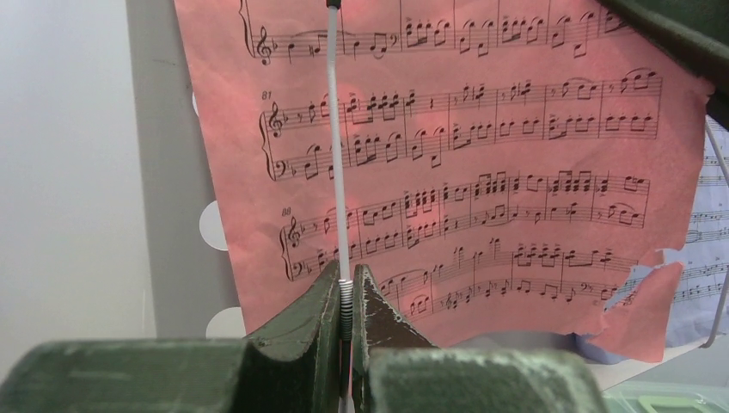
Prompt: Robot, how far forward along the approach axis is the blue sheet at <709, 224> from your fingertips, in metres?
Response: It's 0.089 m.

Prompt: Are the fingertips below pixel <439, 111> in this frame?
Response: Yes.

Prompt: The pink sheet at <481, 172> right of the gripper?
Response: yes

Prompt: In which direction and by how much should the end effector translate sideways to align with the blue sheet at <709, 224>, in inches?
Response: That's 10.0 in to the right.

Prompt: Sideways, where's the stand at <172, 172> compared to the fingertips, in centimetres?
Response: From here, 7.6 cm to the left.

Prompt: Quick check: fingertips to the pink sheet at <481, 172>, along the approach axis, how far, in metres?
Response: Around 0.056 m forward.

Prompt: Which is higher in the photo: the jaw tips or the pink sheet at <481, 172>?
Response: The pink sheet at <481, 172> is higher in the photo.

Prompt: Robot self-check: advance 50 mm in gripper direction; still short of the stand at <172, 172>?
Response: no

